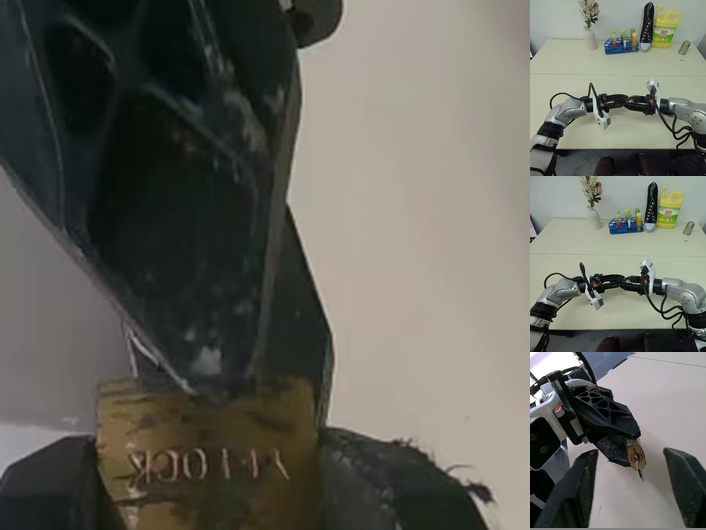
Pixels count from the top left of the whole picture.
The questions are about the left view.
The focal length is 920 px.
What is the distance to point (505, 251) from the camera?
291 millimetres

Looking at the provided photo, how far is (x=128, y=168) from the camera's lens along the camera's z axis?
7.8cm

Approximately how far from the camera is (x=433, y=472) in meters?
0.08

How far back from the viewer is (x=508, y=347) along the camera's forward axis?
280mm

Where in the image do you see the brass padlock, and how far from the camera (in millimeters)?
[203,489], 89 millimeters

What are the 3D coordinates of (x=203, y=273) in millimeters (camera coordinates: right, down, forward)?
(-6, 1, 84)

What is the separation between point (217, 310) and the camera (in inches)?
3.34

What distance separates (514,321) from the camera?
27.9 centimetres

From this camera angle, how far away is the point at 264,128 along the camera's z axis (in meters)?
0.08

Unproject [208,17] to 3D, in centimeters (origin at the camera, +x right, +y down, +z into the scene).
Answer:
(-0.5, -2.0, 7.6)

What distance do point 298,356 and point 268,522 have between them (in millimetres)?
25

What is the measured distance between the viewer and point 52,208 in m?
0.08

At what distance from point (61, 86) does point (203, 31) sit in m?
0.01
